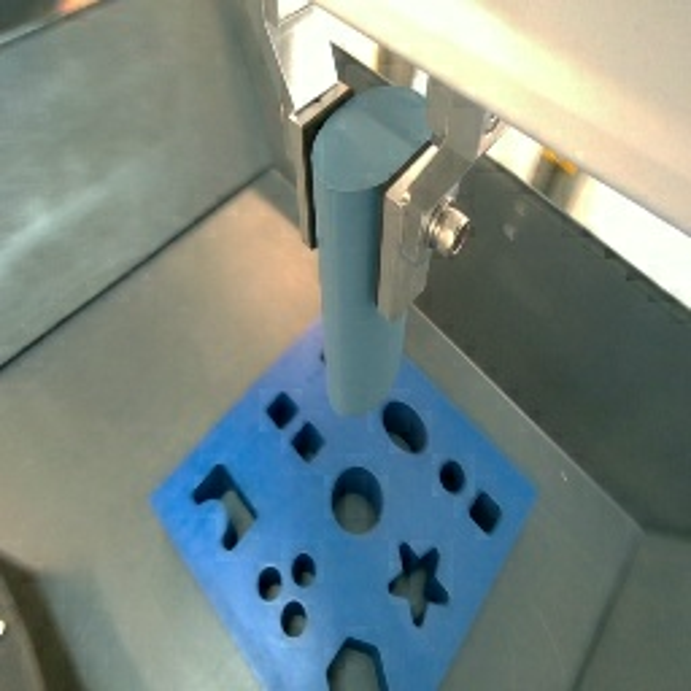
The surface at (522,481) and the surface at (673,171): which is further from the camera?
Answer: The surface at (522,481)
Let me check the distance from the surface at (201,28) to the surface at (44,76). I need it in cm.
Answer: Roughly 17.7 cm
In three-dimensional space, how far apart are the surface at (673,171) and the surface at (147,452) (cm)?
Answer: Roughly 42.9 cm
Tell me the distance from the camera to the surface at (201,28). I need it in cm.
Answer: Roughly 50.3 cm
